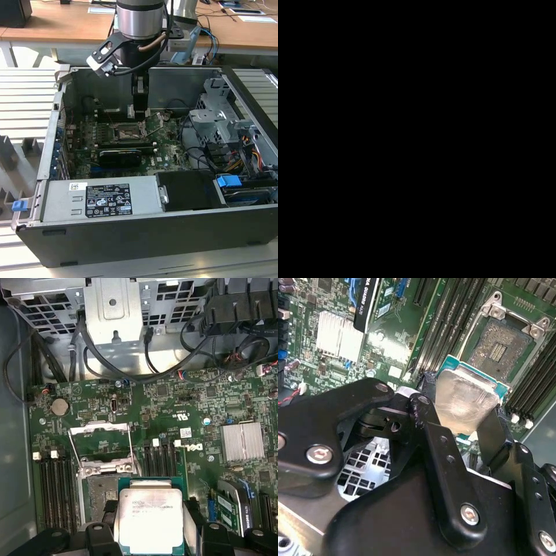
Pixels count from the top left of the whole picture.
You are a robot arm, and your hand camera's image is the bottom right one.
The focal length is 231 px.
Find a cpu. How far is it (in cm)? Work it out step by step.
Pixel: (464, 396)
Opposite edges: (435, 384), (487, 414)
Apparent span = √((487 - 435)² + (414 - 384)²) = 60 px
Physical span ≈ 4.0 cm
Distance = focal length · physical span / apparent span = 231 · 4.0 / 60 = 15.4 cm
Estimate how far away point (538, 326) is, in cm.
22.9
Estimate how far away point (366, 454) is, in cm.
33.1
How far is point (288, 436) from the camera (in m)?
0.060
